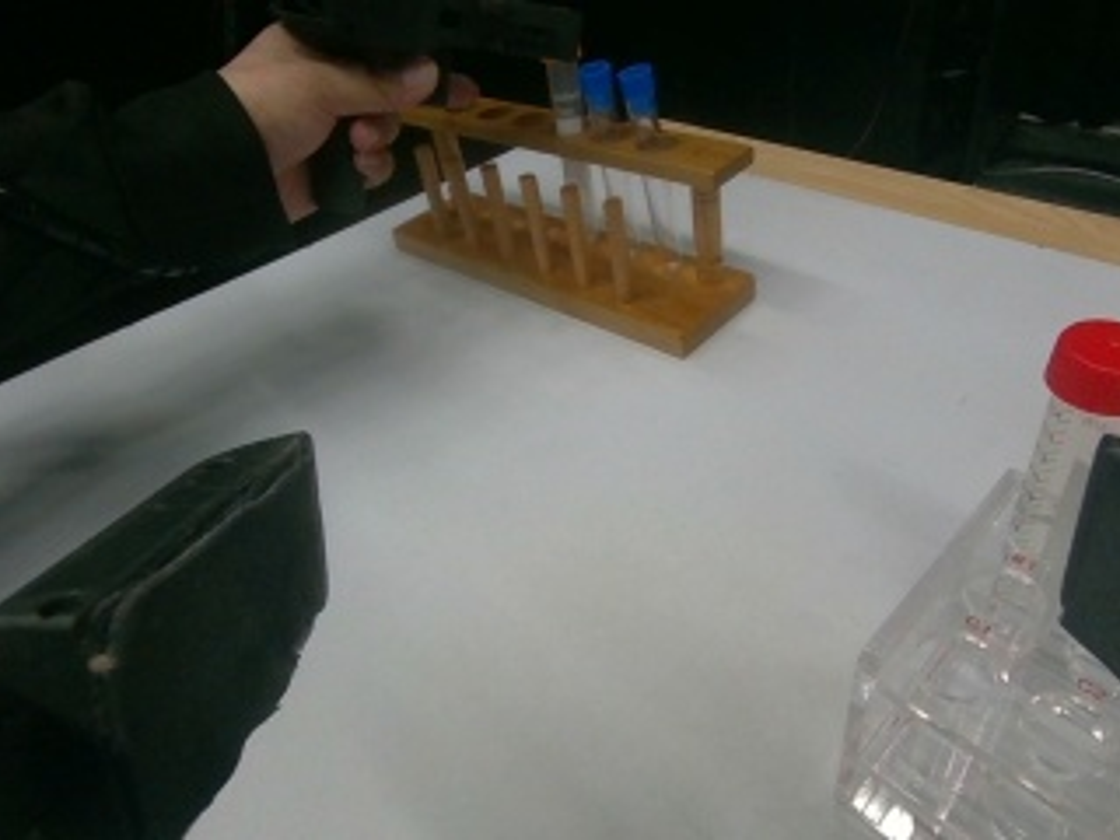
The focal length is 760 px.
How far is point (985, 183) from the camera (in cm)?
174.2
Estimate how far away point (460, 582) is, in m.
0.291
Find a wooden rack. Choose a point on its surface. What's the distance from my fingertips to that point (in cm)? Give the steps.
Where the fingertips would meet: at (674, 477), depth ≈ 11.2 cm
Wooden rack: at (656, 292), depth ≈ 40.7 cm
Forward = object depth − fingertip depth = 40.7 − 11.2 = 29.5 cm
Right of the fingertips ≈ 1.4 cm
Down from the fingertips ≈ -7.7 cm
Distance = √(forward² + right² + down²) = √(29.5² + 1.4² + (-7.7)²) = 30.5 cm
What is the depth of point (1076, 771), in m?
0.149
